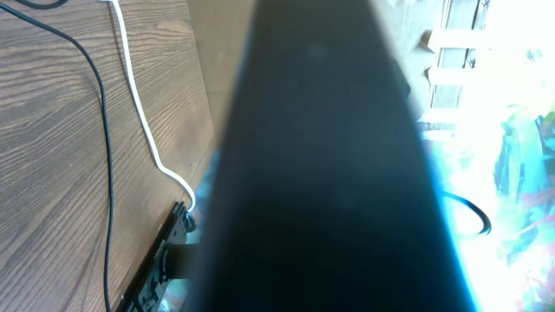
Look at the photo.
Give me the range from the camera to point (136, 152). (Unit: millimetres) Tell me briefly.
In this image, the depth of point (136, 152) is roughly 503 mm.
how far away is point (58, 115) from the camera in this shot
(Unit: millimetres) Tell me briefly.
In camera coordinates, point (58, 115) has a depth of 341 mm.
If you stretched a string from point (136, 152) straight to point (446, 138), how long would it be? (Unit: millimetres) Tell me briefly.
The real-world distance between point (136, 152) and point (446, 138) is approximately 1004 mm.
Q: distance between point (58, 115) and point (515, 223)? (Unit: millimetres) Tell me briefly.
The Euclidean distance from point (58, 115) to point (515, 223) measures 1584 mm.
